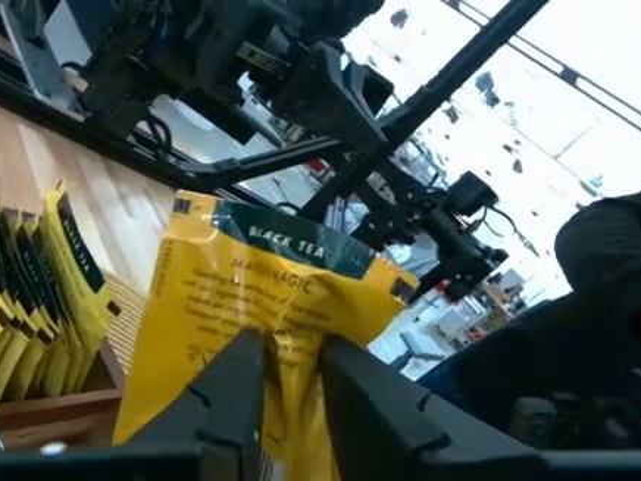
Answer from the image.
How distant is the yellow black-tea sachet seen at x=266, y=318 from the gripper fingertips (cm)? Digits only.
1.3
